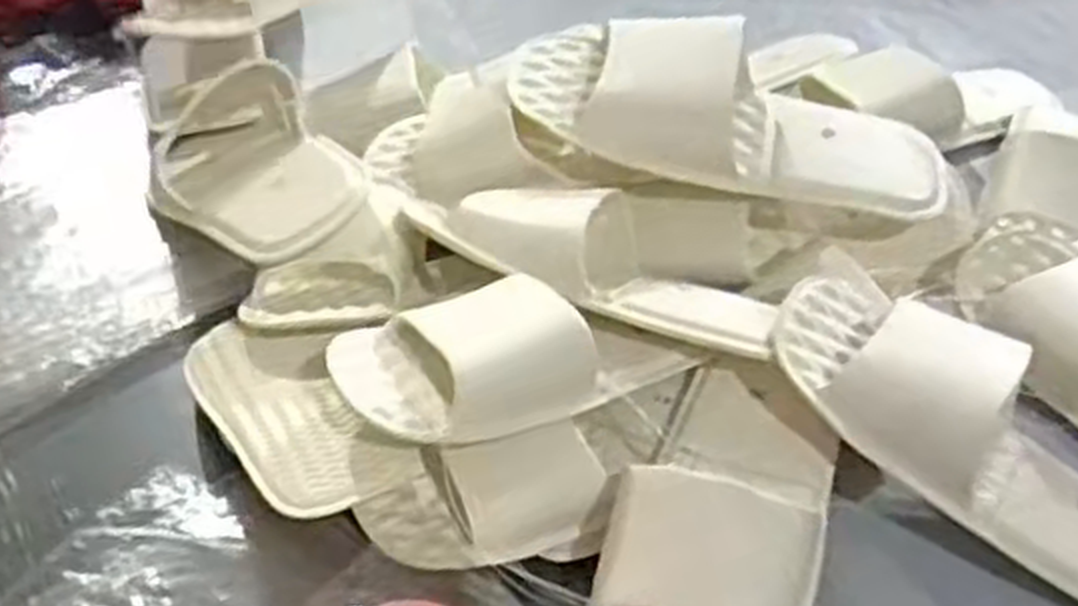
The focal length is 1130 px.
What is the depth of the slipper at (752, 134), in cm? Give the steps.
Edges: (507, 76), (945, 165)
Actual size across the line of sight ≈ 27.4 cm
Size in the image = √((945 − 507)² + (165 − 76)²) = 447 px
Distance = focal length × actual size / size in the image = 1130 × 27.4 / 447 = 69.3 cm
